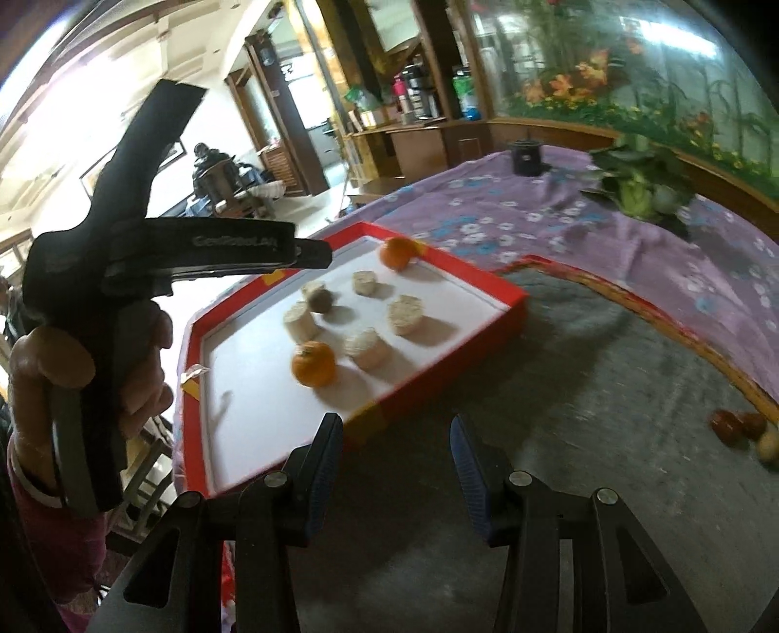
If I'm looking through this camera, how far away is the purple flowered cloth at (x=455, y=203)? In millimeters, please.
The depth is 402mm.

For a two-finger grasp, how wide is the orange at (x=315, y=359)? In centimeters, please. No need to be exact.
That'd be about 3cm.

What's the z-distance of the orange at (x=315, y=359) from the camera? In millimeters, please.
Estimated at 201mm.

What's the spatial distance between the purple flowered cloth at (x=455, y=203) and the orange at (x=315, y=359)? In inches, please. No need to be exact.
I get 13in.

